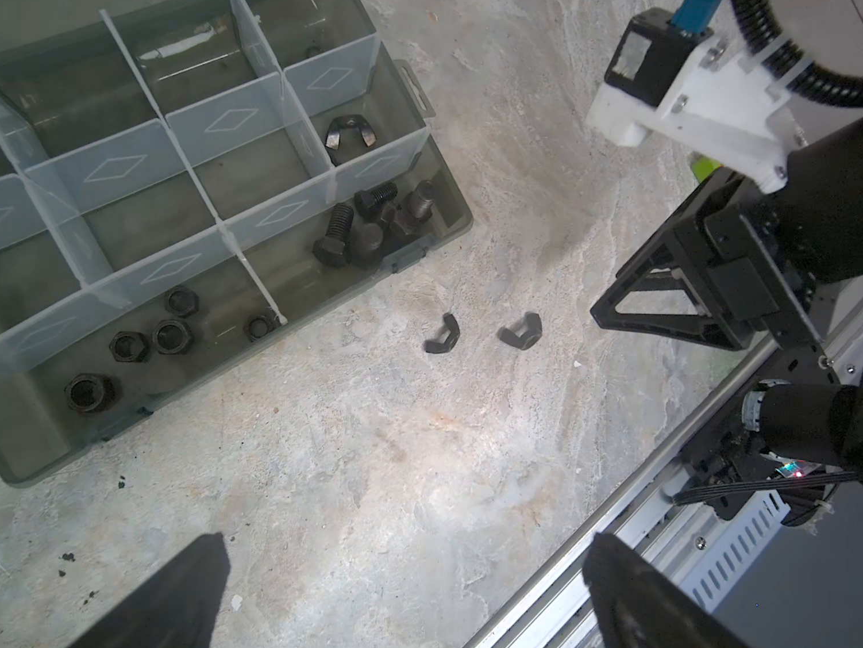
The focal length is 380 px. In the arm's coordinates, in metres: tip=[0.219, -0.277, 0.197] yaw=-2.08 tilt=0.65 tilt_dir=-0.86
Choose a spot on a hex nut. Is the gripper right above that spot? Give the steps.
Hex nut: pixel (170, 337)
Going straight down, the gripper lands at: (342, 439)
Error right in the picture ≈ -0.112 m
Error up in the picture ≈ 0.065 m
Picture right, in the arm's axes = (cos(yaw), sin(yaw)) = (cos(-2.08), sin(-2.08)) = (-0.487, -0.873)
Picture up, in the arm's axes = (-sin(yaw), cos(yaw)) = (0.873, -0.487)
Move = error right × picture right + error up × picture up = -0.112 × (-0.487, -0.873) + 0.065 × (0.873, -0.487) = (0.111, 0.066) m
New position = tip + move = (0.219, -0.277) + (0.111, 0.066) = (0.330, -0.211) m
Distance to move = √(0.111² + 0.066²) = 0.129 m
Lined up (within 0.02 m)? 0.129 ≥ 0.02, so no
